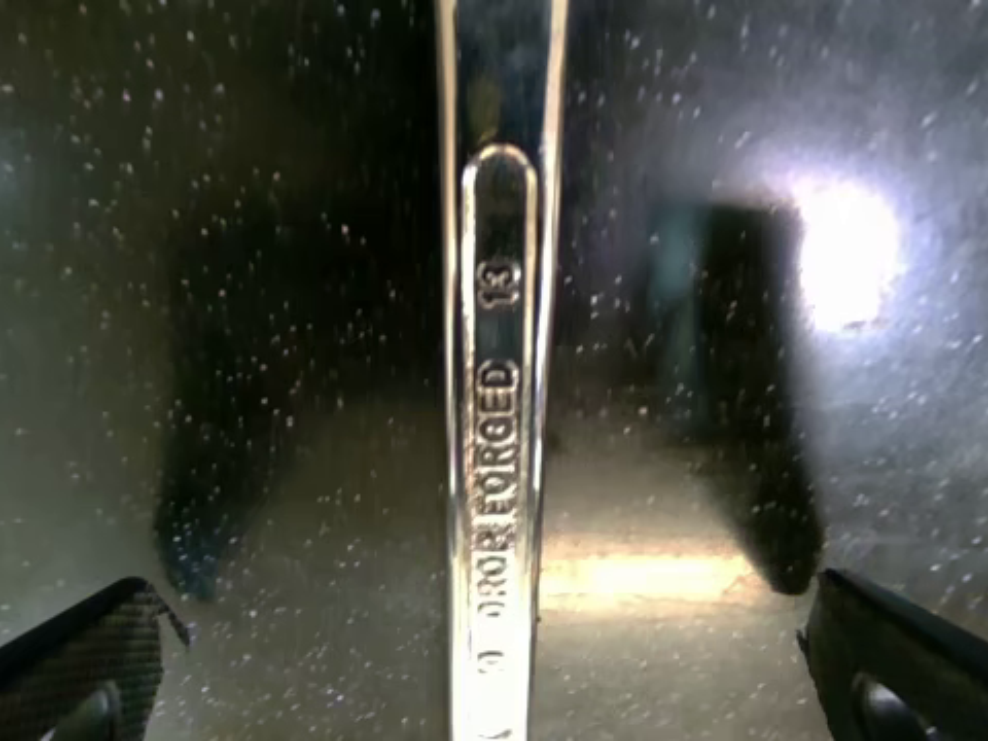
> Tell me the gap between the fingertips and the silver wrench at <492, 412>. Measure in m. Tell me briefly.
Something like 0.032 m.
